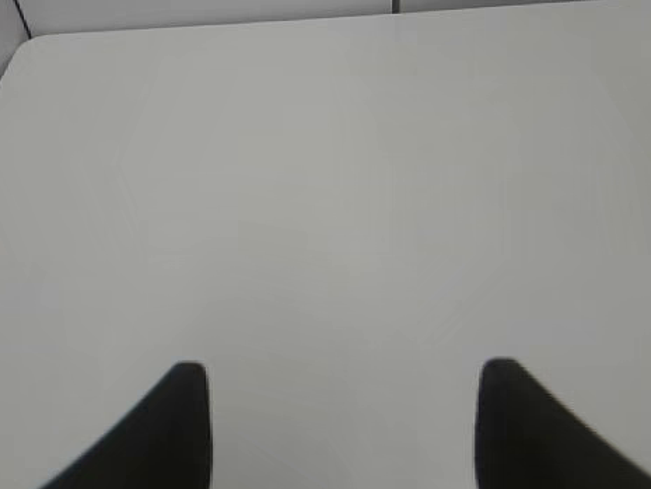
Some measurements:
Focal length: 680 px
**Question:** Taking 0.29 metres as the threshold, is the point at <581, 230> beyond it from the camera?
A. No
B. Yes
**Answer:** B. Yes

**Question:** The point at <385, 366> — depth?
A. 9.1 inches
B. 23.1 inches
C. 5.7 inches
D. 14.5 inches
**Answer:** D. 14.5 inches

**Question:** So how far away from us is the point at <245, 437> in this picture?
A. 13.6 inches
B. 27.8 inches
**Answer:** A. 13.6 inches

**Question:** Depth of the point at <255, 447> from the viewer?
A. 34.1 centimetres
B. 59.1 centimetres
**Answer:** A. 34.1 centimetres

